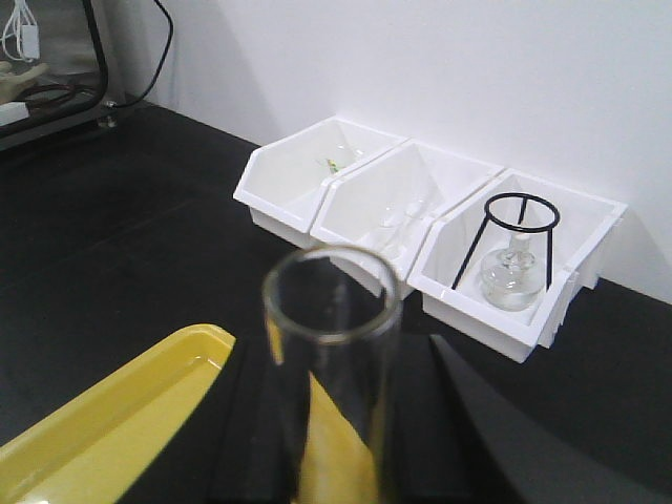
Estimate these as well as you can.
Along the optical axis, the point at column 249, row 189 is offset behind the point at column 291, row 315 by 687 millimetres.
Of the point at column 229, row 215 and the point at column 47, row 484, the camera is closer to the point at column 47, row 484.
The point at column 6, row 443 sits 460 millimetres from the camera.
